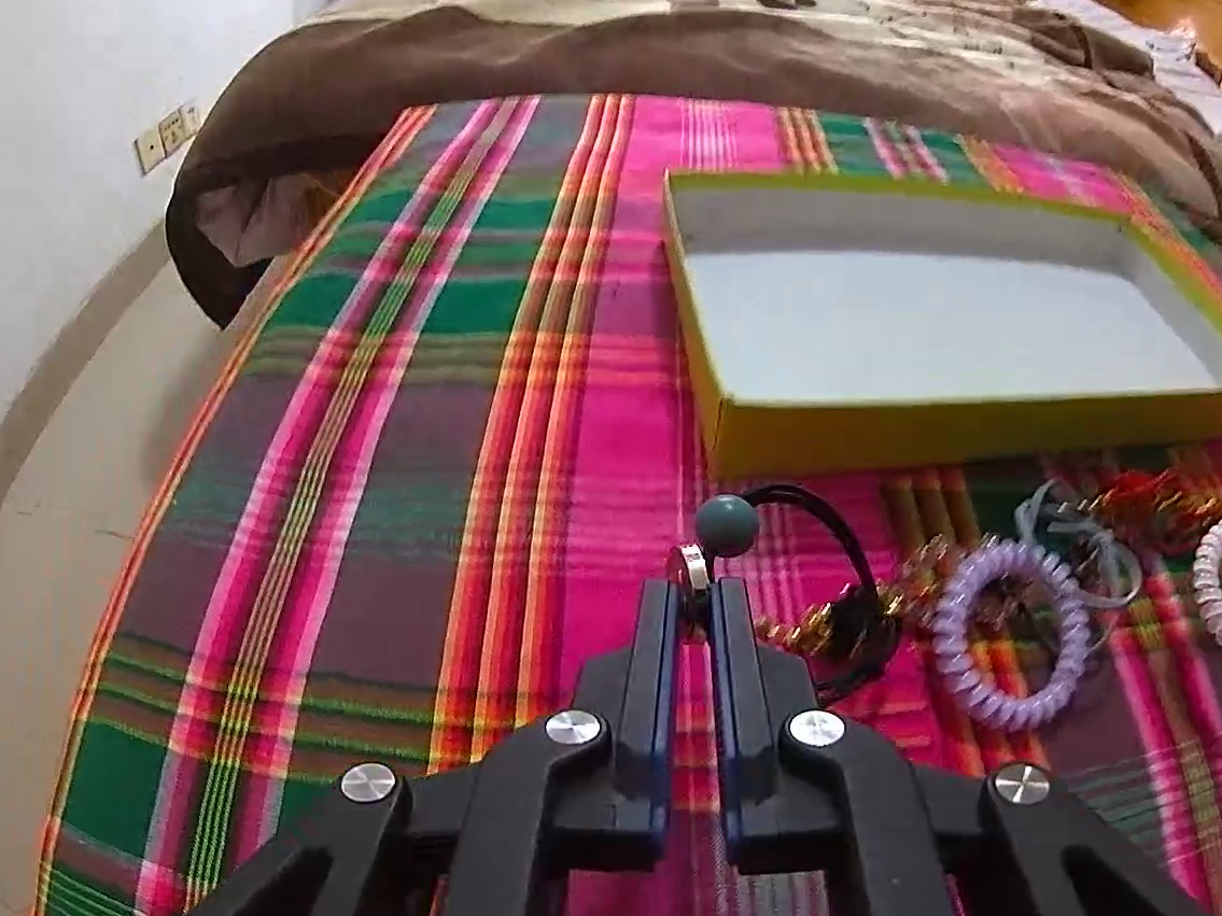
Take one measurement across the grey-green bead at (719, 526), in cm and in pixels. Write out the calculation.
Physical size ≈ 1.4 cm
Opposite edges: (693, 529), (759, 522)
Size in pixels = √((759 − 693)² + (529 − 522)²) = 66 px
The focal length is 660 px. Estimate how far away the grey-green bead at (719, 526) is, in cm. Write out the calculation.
Distance = focal length × physical size ÷ size in pixels = 660 × 1.4 ÷ 66 = 14.0 cm
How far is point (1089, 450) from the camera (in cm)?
22.5
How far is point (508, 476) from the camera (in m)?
0.197
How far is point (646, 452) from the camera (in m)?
0.210
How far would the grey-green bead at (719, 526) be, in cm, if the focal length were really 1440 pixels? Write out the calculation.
Distance = focal length × physical size ÷ size in pixels = 1440 × 1.4 ÷ 66 = 30.5 cm
